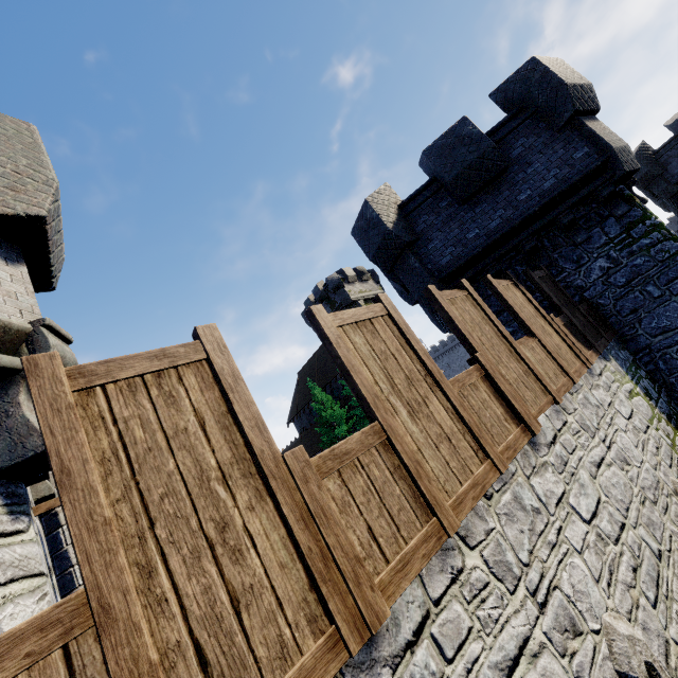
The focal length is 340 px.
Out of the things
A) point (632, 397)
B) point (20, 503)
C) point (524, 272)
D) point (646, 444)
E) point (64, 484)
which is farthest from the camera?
point (524, 272)

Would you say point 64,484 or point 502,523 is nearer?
point 64,484

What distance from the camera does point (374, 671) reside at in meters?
1.88

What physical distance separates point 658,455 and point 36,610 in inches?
315

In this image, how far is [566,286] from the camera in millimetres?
8461

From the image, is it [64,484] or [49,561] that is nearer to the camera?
[64,484]

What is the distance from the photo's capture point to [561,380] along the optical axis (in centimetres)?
514

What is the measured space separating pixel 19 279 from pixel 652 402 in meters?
10.3

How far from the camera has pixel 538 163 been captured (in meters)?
8.54

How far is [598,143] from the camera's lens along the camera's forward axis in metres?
8.05

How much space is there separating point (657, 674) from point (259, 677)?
340cm

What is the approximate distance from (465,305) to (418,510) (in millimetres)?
3187

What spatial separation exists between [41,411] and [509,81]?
11.8 metres

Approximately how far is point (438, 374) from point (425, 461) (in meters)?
1.02

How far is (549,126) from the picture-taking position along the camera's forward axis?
28.0 ft

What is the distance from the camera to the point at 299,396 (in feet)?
155

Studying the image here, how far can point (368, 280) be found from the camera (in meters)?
39.0

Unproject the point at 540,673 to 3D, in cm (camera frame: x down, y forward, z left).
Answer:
(233, 236, -141)

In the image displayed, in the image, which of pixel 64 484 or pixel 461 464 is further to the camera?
pixel 461 464

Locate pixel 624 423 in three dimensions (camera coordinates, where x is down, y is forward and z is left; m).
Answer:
(1.35, 5.44, -4.58)

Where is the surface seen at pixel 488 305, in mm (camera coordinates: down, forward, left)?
(-894, 9078, -4014)

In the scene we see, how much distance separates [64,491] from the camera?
1.62 metres

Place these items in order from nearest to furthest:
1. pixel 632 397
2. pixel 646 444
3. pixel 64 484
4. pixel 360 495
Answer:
pixel 64 484
pixel 360 495
pixel 646 444
pixel 632 397
